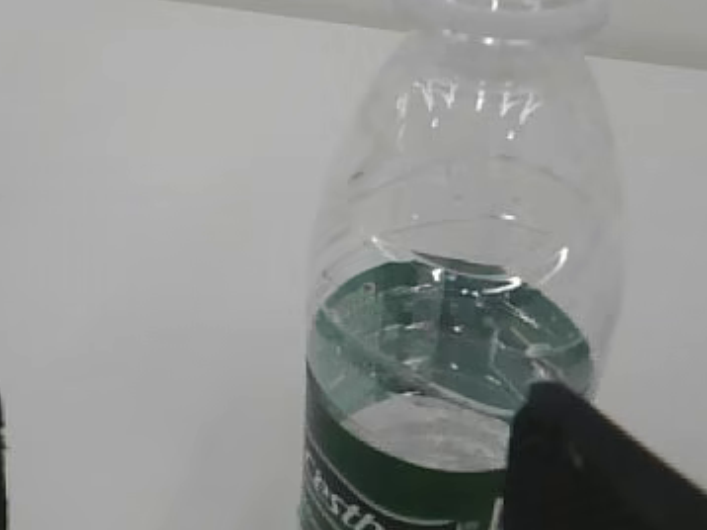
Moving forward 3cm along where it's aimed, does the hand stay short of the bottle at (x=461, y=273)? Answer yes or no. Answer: Yes
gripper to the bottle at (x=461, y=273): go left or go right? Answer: The bottle at (x=461, y=273)? right.
